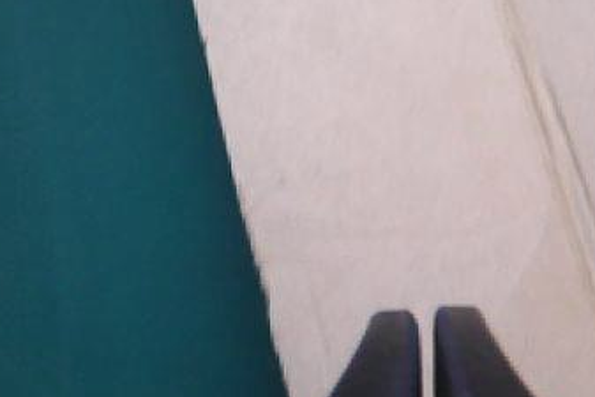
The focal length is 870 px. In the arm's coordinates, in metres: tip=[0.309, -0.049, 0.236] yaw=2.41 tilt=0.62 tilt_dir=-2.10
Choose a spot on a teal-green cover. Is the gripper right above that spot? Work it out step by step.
Teal-green cover: pixel (18, 205)
Where the gripper would land: (495, 362)
Gap right in the image ~ -0.170 m
Gap up in the image ~ 0.059 m
Image right, in the arm's axes = (cos(yaw), sin(yaw)) = (cos(2.41), sin(2.41)) = (-0.744, 0.668)
Image up, in the arm's axes = (-sin(yaw), cos(yaw)) = (-0.668, -0.744)
Move = gap right * image right + gap up * image up = -0.170 * (-0.744, 0.668) + 0.059 * (-0.668, -0.744) = (0.087, -0.157) m
Goal = tip + move = (0.309, -0.049) + (0.087, -0.157) = (0.396, -0.206) m
Length of the move = sqrt(0.087**2 + (-0.157)**2) = 0.179 m
Lined up (within 0.02 m)? 0.179 >= 0.02, so no
